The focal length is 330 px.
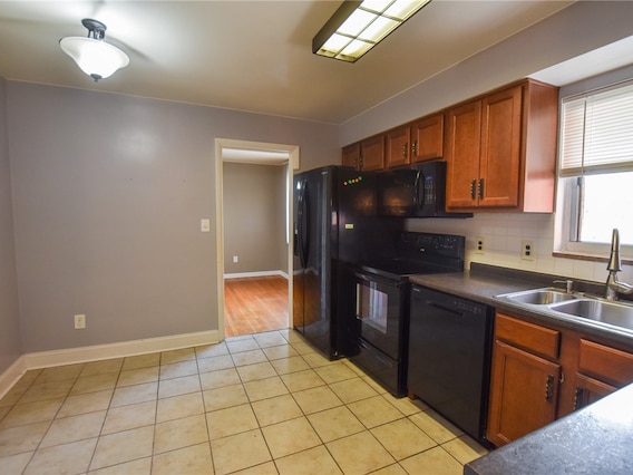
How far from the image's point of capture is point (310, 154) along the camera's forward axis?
147 inches

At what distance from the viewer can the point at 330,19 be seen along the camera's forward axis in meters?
1.70

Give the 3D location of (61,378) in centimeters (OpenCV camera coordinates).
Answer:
(-202, 112, 269)

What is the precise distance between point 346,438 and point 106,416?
157cm

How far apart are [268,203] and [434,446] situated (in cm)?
545

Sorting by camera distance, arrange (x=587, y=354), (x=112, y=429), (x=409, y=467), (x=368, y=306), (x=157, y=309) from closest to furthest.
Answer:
(x=587, y=354)
(x=409, y=467)
(x=112, y=429)
(x=368, y=306)
(x=157, y=309)

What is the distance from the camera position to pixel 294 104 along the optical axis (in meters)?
3.15

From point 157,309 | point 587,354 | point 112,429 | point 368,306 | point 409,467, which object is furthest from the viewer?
point 157,309

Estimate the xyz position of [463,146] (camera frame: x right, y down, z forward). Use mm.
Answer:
(1019, -629, 2220)

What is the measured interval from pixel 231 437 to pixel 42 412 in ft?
4.41

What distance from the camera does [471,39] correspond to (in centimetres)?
191

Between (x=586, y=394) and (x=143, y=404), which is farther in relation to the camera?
(x=143, y=404)

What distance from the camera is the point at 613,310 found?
1.59m

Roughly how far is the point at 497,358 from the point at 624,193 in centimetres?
117

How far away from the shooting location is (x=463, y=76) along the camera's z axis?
2178 mm

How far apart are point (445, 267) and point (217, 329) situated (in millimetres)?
2319

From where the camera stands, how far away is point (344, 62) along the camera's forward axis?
89.3 inches

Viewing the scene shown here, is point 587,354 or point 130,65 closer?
point 587,354

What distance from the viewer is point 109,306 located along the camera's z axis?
9.98 ft

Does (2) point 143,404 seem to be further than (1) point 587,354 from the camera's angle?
Yes

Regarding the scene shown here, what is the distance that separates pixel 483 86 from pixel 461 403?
1.94m

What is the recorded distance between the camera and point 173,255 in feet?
10.6

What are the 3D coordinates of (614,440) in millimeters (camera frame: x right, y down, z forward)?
(600, 409, 631)
